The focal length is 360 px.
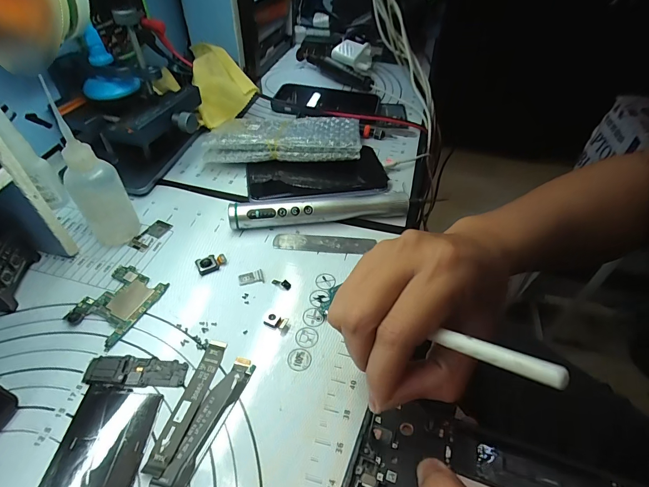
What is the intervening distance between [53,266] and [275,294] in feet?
0.62

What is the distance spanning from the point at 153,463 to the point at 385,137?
0.41 metres

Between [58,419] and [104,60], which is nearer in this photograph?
[58,419]

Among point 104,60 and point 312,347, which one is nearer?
point 312,347

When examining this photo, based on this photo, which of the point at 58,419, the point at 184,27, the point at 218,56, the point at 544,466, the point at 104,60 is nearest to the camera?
the point at 544,466

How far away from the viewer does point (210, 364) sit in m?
0.25

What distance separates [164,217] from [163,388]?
0.17 meters

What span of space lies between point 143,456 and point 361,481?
127mm

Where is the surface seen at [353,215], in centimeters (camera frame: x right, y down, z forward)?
(2.8, -2.7, 34.6)

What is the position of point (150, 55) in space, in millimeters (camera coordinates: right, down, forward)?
(-198, -214, 407)

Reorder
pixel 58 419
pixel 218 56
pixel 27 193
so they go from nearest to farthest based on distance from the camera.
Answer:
pixel 58 419 → pixel 27 193 → pixel 218 56

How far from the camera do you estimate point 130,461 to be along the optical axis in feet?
0.68

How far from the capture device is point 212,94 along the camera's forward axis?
43.3 cm

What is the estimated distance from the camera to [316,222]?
0.34 m

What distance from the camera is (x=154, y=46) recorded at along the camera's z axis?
1.319 feet

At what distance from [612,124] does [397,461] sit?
83.1cm

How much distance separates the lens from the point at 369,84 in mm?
535

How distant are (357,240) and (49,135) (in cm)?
33.4

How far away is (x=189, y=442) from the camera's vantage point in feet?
0.70

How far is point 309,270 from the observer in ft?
1.01

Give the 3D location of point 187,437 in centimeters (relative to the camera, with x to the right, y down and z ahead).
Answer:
(-8.3, 11.7, 21.6)

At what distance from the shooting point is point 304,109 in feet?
1.51

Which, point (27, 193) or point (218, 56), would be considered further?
point (218, 56)
